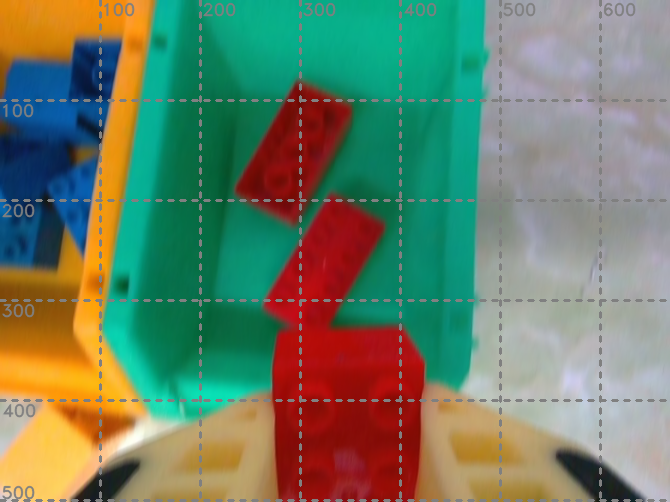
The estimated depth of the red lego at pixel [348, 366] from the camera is 0.08 meters.
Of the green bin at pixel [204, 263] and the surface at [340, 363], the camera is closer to the surface at [340, 363].
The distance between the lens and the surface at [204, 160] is 0.18 meters.
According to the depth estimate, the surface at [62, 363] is 0.17 meters from the camera.
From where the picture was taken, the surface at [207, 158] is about 0.18 meters away.
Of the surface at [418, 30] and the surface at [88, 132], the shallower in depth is the surface at [418, 30].
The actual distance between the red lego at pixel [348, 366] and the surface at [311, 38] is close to 0.15 meters.
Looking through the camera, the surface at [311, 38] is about 0.17 meters away.
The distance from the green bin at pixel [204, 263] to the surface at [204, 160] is 0.05 meters.
